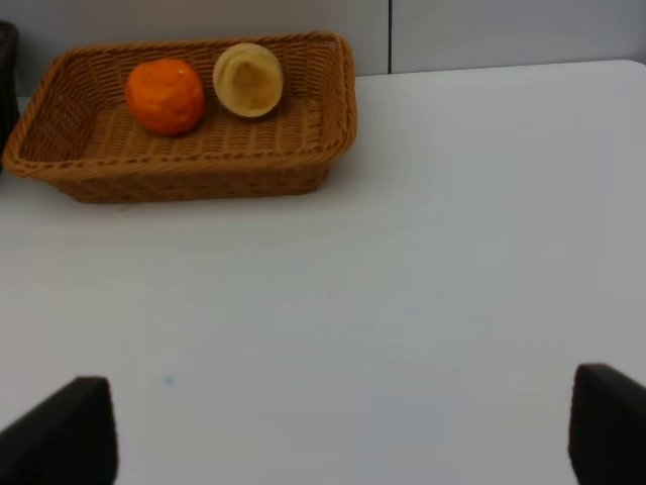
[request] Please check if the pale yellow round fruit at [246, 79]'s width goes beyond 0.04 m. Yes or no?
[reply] Yes
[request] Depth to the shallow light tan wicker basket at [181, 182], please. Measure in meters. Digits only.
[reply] 0.524
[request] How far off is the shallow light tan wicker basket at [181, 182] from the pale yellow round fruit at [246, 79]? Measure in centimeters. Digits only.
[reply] 12.2
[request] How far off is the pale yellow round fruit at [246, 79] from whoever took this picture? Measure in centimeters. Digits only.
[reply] 57.1
